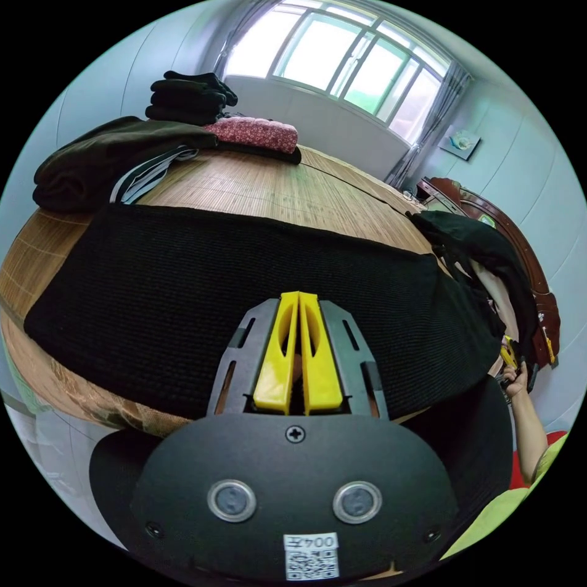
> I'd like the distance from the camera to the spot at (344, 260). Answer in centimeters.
around 27.3 centimeters
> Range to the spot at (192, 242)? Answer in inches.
around 7.6 inches
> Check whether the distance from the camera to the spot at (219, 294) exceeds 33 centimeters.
no
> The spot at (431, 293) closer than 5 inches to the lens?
no
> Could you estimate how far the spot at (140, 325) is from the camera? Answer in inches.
around 4.7 inches
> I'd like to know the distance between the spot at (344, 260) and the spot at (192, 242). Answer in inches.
around 8.9 inches
